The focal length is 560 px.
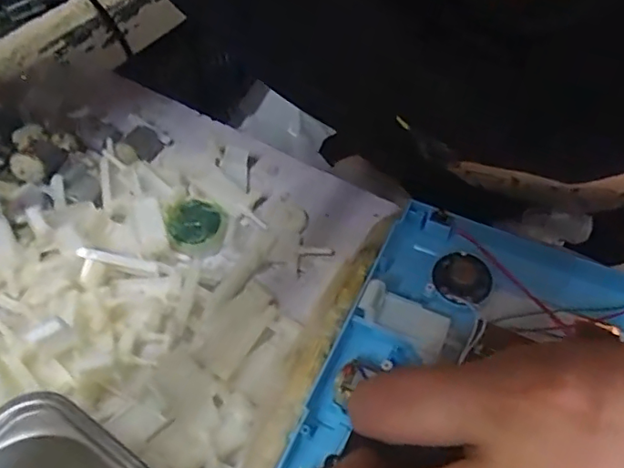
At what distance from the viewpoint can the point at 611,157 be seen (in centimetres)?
20.7

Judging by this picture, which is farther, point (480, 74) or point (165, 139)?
point (165, 139)

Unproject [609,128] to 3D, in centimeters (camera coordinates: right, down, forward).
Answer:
(11.4, -4.0, 20.5)

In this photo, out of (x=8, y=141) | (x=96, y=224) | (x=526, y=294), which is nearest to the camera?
(x=526, y=294)

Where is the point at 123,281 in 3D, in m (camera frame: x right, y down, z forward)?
(-0.103, 0.026, 0.312)

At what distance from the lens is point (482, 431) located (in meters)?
0.144

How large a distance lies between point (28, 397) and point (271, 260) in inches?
5.34

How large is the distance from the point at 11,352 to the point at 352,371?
0.151 m

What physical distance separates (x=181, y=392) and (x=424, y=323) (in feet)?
0.385

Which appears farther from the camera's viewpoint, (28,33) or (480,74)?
(28,33)

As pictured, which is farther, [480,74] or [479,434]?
[480,74]

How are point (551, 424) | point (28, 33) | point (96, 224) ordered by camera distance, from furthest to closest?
1. point (28, 33)
2. point (96, 224)
3. point (551, 424)

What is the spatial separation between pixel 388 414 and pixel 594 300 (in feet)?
0.494

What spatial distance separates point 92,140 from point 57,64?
0.107 metres

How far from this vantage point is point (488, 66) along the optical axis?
22.4 cm

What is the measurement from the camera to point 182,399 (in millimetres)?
262

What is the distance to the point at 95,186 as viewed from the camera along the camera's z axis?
342mm

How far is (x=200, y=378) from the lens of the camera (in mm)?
269

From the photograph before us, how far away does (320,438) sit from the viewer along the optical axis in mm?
230

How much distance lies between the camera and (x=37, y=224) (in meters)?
0.299

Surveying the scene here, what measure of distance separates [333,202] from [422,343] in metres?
0.130

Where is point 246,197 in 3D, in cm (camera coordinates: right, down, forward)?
(-4.0, -2.3, 34.4)

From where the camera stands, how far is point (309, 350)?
247 millimetres
